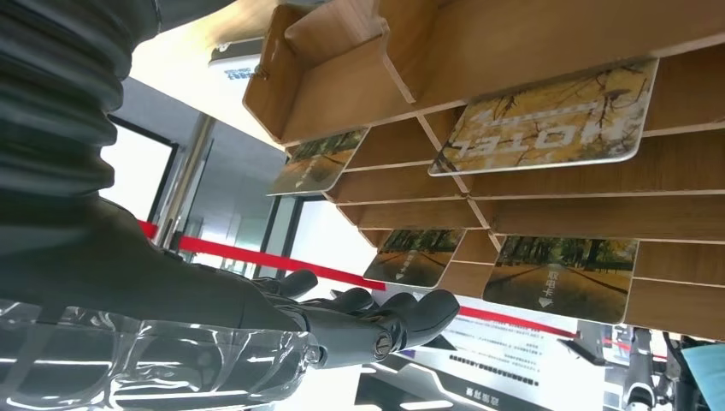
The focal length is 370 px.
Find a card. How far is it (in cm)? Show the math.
Position in the image: (557, 276)
Opposite edges: (496, 259), (630, 283)
Size in the image = √((630 - 496)² + (283 - 259)²) = 136 px
Actual size ≈ 5.4 cm
Depth = focal length × actual size / size in the image = 370 × 5.4 / 136 = 14.7 cm
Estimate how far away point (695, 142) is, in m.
0.122
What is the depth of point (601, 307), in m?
0.135
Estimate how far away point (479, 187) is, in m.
0.173
